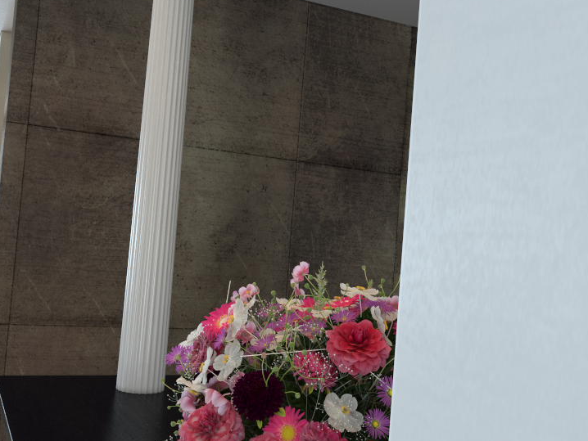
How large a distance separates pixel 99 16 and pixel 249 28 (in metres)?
0.85

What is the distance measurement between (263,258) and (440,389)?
3.91 metres

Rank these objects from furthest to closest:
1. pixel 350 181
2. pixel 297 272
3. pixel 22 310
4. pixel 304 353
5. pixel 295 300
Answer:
1. pixel 350 181
2. pixel 22 310
3. pixel 295 300
4. pixel 297 272
5. pixel 304 353

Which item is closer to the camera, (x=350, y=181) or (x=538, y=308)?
(x=538, y=308)

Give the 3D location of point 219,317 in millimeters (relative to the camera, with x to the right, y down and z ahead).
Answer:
(-125, 161, 1210)

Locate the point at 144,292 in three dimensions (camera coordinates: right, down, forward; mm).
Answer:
(-548, 264, 2669)

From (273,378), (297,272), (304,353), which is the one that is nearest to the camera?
(304,353)

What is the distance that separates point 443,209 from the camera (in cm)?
32

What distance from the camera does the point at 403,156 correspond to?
463 centimetres

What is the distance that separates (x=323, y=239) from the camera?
4382 millimetres

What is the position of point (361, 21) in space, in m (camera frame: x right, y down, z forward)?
(0.42, -1.24, 4.50)

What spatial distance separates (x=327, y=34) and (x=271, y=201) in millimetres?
1085

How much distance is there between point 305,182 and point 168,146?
1.71m

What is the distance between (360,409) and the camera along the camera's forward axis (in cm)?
111

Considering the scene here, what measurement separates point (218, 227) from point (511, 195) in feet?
12.6

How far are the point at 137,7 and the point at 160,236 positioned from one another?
69.2 inches

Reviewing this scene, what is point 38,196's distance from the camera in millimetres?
3694

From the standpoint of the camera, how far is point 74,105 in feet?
12.4

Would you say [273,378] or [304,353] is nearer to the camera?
[304,353]

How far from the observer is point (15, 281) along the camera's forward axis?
3.65 m

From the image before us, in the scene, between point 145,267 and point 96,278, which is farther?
point 96,278

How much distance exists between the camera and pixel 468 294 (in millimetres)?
303

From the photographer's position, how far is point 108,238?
384cm
